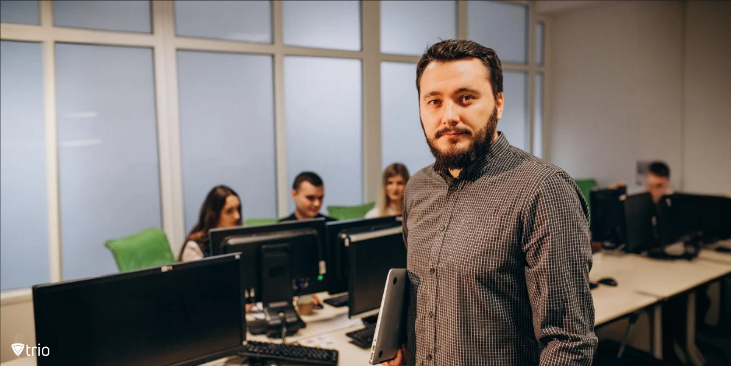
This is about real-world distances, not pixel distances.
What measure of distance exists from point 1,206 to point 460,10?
4660 millimetres

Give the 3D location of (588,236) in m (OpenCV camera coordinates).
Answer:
(0.55, 0.13, 1.22)

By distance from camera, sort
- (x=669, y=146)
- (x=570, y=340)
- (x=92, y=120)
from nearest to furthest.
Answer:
(x=570, y=340)
(x=92, y=120)
(x=669, y=146)

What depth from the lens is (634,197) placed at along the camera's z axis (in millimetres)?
3428

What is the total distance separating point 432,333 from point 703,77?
18.0 ft

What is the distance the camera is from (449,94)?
1276mm

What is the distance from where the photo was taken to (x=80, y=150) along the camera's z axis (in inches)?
143

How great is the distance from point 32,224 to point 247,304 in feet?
6.99

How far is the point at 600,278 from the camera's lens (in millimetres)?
3061

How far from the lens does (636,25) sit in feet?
18.3

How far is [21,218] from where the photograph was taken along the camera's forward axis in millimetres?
3479

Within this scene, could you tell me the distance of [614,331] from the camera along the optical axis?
126 inches

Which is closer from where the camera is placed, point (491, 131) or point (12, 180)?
point (491, 131)

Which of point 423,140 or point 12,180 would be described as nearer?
point 12,180

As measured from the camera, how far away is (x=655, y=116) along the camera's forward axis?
5.61m

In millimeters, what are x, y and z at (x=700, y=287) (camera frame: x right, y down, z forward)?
(2263, 701, 3352)

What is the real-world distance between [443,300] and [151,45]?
132 inches

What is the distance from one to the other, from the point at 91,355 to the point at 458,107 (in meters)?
1.30

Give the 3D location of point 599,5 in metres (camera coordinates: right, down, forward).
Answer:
(2.77, -2.10, 5.88)

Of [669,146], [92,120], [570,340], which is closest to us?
[570,340]

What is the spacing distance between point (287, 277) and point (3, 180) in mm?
2456

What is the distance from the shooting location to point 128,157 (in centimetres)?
381

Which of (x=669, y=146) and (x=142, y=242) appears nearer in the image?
(x=142, y=242)
